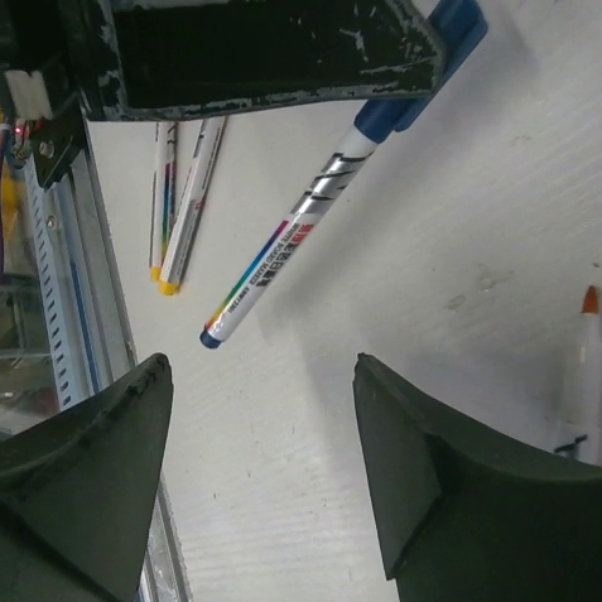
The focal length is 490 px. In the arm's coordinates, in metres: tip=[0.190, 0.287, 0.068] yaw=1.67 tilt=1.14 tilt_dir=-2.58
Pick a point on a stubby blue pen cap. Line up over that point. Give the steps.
Stubby blue pen cap: pixel (456, 19)
Where the gripper would land: (356, 359)
Offset right in the picture ≈ 0.059 m
Offset up in the picture ≈ 0.086 m
Picture right, in the arm's axes = (cos(yaw), sin(yaw)) = (cos(1.67), sin(1.67)) = (-0.099, 0.995)
Picture up, in the arm's axes = (-sin(yaw), cos(yaw)) = (-0.995, -0.099)
Move = offset right · picture right + offset up · picture up = 0.059 · (-0.099, 0.995) + 0.086 · (-0.995, -0.099) = (-0.091, 0.050) m
Goal = tip + move = (0.190, 0.287) + (-0.091, 0.050) = (0.099, 0.337) m
Distance to move = √((-0.091)² + 0.050²) = 0.104 m
Lined up before the move (within 0.02 m)? 0.104 ≥ 0.02, so no
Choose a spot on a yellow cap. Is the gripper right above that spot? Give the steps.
Yellow cap: pixel (169, 289)
Where the gripper would land: (356, 359)
Offset right in the picture ≈ -0.112 m
Offset up in the picture ≈ 0.034 m
Picture right, in the arm's axes = (cos(yaw), sin(yaw)) = (cos(1.67), sin(1.67)) = (-0.099, 0.995)
Picture up, in the arm's axes = (-sin(yaw), cos(yaw)) = (-0.995, -0.099)
Move = offset right · picture right + offset up · picture up = -0.112 · (-0.099, 0.995) + 0.034 · (-0.995, -0.099) = (-0.023, -0.115) m
Goal = tip + move = (0.190, 0.287) + (-0.023, -0.115) = (0.167, 0.172) m
Distance to move = √((-0.023)² + (-0.115)²) = 0.117 m
Lined up (within 0.02 m)? 0.117 ≥ 0.02, so no
